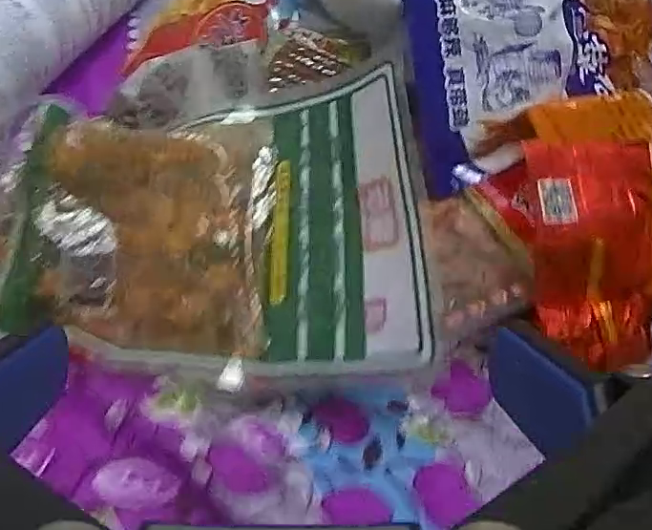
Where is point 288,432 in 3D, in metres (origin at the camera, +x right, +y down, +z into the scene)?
(-0.011, 0.053, 0.222)

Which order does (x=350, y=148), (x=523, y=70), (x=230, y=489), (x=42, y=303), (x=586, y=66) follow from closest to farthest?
(x=230, y=489) → (x=42, y=303) → (x=350, y=148) → (x=523, y=70) → (x=586, y=66)

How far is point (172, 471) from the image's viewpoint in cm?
19.4

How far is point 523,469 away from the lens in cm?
23.3

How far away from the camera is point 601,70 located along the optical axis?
0.311 meters

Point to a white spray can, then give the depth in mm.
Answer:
(15,40), 252 mm

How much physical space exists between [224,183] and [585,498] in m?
0.187

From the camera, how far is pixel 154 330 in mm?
219

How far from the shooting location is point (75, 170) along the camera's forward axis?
9.17 inches

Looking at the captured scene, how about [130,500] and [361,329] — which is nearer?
[130,500]

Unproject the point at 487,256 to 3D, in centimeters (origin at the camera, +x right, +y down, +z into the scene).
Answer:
(5.9, -0.2, 25.8)

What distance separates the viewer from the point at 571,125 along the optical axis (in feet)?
0.898

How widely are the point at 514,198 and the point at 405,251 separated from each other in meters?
0.072

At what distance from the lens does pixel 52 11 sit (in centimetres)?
26.8

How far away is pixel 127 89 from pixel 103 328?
114 millimetres

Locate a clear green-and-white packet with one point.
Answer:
(226, 220)

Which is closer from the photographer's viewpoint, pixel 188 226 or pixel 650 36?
pixel 188 226

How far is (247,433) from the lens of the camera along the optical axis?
0.695 feet

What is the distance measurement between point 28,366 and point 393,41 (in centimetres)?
21.2
